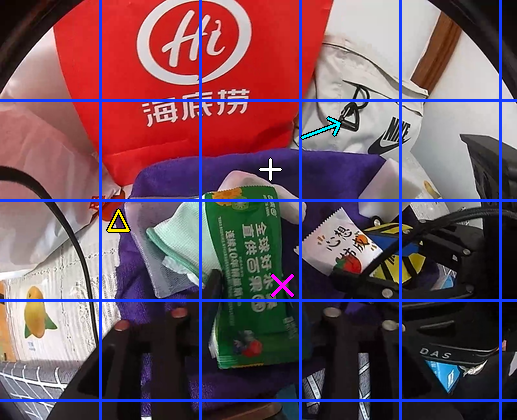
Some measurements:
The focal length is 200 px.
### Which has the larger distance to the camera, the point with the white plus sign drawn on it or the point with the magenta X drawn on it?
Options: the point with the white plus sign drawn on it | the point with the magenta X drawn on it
the point with the white plus sign drawn on it

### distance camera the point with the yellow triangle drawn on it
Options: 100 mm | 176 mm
176 mm

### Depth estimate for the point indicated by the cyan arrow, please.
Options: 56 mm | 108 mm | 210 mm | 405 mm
210 mm

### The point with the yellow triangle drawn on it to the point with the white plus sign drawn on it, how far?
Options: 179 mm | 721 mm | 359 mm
179 mm

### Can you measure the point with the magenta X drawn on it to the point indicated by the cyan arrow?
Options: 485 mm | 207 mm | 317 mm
207 mm

